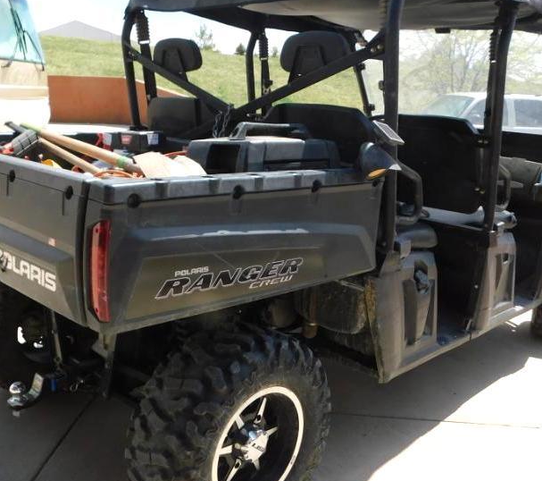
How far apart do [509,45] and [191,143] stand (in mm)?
1796

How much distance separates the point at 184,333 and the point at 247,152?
809mm

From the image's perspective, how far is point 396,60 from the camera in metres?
2.61

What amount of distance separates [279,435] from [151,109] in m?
2.11

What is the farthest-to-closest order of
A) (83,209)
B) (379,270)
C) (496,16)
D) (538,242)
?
(538,242) → (496,16) → (379,270) → (83,209)

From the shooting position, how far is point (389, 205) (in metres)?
2.71

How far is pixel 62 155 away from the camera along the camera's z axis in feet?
8.48

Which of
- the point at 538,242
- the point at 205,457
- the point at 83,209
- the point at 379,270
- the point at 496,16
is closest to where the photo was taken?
the point at 83,209

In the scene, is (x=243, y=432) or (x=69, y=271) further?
(x=243, y=432)

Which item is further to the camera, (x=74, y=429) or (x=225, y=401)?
(x=74, y=429)

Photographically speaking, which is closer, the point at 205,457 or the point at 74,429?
the point at 205,457

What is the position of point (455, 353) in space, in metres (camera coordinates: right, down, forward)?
(1.24, 0.76, 4.34)

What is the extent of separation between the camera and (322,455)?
8.95 ft

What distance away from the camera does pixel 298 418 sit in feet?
8.28

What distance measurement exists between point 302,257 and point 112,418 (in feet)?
5.22

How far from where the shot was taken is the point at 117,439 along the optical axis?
122 inches

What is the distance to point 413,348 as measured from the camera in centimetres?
309

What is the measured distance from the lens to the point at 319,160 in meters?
2.73

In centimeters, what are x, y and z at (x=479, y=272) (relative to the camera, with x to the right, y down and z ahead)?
(111, 17, 347)

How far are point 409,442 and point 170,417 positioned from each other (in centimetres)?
155

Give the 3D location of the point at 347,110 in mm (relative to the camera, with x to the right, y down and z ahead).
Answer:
(336, -570, 2830)

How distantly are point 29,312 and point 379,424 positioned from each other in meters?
1.93

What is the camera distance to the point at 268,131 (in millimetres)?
2957
